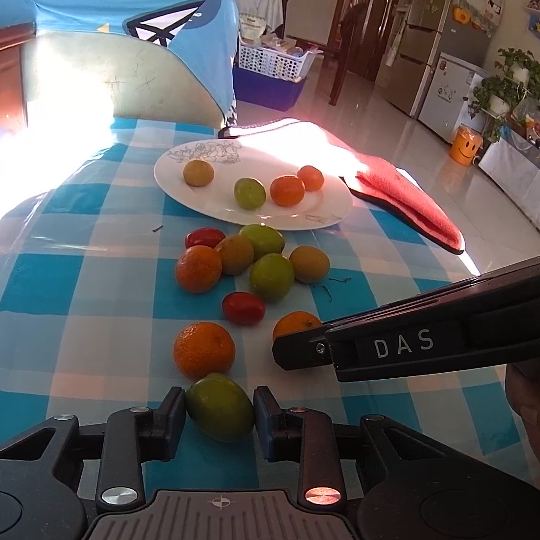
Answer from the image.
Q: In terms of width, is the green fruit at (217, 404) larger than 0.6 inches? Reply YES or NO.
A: YES
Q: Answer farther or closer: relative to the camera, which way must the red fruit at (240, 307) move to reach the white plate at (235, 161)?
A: farther
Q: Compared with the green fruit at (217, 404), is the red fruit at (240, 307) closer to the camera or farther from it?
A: farther
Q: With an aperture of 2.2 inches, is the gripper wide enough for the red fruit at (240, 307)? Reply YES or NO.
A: YES
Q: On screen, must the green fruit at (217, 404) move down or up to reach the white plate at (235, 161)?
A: up
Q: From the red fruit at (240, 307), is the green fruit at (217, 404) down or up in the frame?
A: down
